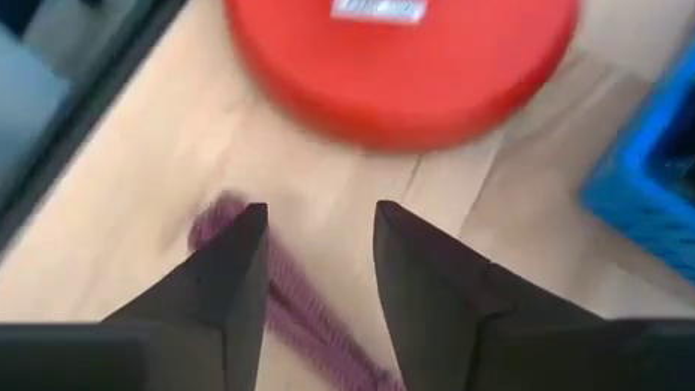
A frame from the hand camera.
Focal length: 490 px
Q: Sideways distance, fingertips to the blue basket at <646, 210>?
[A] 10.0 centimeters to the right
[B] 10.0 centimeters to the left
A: A
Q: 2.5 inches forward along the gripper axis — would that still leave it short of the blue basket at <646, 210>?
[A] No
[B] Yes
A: A
